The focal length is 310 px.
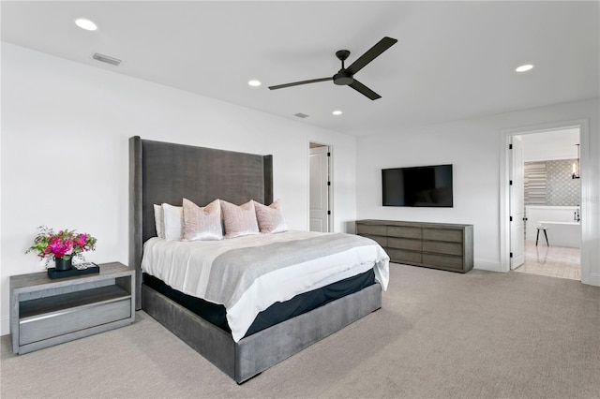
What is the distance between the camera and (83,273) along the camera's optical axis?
2.74 metres

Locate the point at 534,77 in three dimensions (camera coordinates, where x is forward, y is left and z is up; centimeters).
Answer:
(349, -268, 139)

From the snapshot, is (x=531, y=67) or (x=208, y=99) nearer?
(x=531, y=67)

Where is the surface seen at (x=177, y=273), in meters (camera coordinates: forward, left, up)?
(2.67, 1.07, -0.65)

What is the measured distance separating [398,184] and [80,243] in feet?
17.5

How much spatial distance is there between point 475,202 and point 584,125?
1.76 meters

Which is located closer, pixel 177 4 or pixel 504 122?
pixel 177 4

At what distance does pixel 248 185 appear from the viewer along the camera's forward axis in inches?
178

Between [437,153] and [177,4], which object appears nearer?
[177,4]

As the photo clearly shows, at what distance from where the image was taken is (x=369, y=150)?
6742mm

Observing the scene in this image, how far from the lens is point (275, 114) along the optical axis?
5.08 metres

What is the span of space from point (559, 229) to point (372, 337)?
754cm

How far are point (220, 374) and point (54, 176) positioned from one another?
2472 millimetres

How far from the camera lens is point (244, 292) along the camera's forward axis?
2016 millimetres

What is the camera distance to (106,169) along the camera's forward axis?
330 cm

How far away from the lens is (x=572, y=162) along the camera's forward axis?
8.32 metres

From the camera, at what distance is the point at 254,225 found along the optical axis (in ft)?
12.6

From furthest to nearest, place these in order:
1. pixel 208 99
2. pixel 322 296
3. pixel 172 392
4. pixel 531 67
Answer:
pixel 208 99 → pixel 531 67 → pixel 322 296 → pixel 172 392

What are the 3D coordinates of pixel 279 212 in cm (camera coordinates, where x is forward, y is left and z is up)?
(421, 28, -17)

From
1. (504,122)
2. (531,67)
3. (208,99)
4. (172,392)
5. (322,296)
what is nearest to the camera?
(172,392)

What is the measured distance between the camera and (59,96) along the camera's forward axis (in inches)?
118

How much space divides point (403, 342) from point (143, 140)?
3.36 m

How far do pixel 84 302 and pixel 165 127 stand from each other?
2.10 meters
